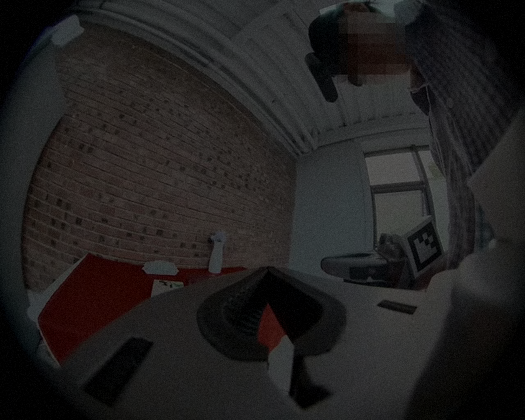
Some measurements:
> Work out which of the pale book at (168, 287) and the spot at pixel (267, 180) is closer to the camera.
The pale book at (168, 287)
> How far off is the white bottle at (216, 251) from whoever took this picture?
0.858 m
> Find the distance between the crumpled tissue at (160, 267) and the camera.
0.532 m
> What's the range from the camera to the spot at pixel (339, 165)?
1.675 m
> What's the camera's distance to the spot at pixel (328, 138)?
1.739 m
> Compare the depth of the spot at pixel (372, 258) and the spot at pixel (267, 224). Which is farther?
The spot at pixel (267, 224)
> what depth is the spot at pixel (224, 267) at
1.007 m
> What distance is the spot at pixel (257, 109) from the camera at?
1.313 m
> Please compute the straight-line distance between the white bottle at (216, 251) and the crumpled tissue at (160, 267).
0.392 m
